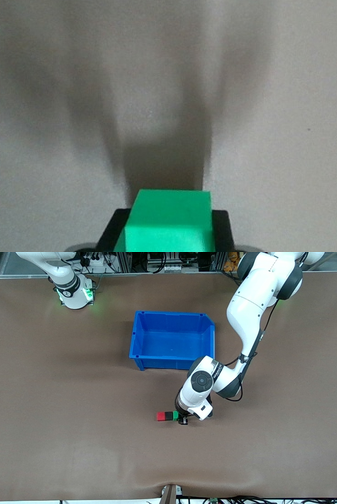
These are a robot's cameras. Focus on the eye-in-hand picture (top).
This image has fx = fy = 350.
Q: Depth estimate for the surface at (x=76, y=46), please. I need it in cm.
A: 15.9 centimeters
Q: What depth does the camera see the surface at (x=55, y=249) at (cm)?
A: 20.1 centimeters
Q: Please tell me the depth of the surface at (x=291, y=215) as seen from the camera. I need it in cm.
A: 19.7 centimeters
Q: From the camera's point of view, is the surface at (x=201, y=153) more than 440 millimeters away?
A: no
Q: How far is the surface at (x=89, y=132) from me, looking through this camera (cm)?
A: 17.5 centimeters
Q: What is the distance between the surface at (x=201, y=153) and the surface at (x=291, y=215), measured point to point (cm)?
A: 6.6 centimeters
